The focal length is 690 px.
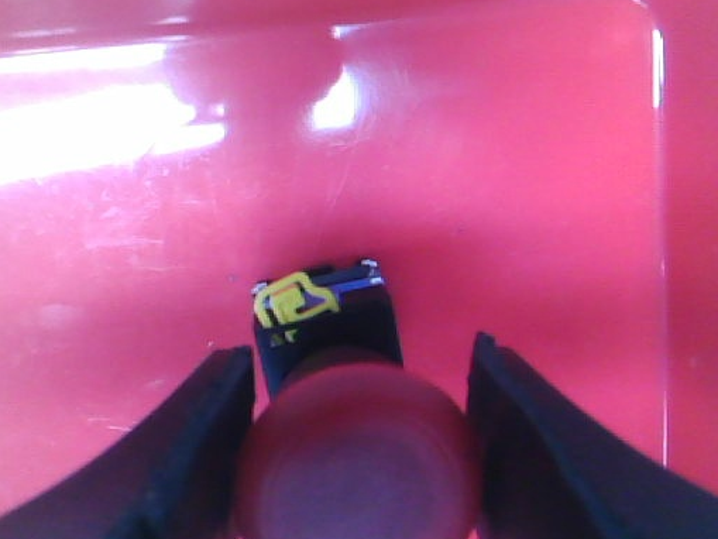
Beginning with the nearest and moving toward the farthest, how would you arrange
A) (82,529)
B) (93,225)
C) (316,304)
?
(82,529) → (316,304) → (93,225)

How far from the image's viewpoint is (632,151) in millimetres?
173

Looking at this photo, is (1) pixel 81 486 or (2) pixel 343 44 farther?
(2) pixel 343 44

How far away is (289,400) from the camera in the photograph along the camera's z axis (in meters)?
0.101

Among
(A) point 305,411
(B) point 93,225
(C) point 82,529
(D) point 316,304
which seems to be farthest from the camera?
(B) point 93,225

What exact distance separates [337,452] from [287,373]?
0.147 ft

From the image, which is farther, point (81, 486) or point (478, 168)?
point (478, 168)

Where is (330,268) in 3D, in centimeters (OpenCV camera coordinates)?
(-0.7, 0.0, 16.9)

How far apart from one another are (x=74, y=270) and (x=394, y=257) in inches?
3.03

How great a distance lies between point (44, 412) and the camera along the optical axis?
0.173 meters

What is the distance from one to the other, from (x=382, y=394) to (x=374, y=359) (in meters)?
0.022

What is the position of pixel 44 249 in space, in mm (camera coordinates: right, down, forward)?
(-74, -5, 164)

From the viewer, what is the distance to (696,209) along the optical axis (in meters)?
0.169

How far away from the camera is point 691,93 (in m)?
0.162

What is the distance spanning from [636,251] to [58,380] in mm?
149

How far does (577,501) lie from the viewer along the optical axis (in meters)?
0.074

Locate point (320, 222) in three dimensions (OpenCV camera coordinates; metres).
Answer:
(-0.009, -0.012, 0.169)

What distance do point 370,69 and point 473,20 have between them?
0.027 m

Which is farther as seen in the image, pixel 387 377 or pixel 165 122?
pixel 165 122

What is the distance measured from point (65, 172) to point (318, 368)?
87 mm

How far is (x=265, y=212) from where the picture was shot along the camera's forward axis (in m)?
0.167

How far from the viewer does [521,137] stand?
6.65 inches

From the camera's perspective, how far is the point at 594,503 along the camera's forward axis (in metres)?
0.072
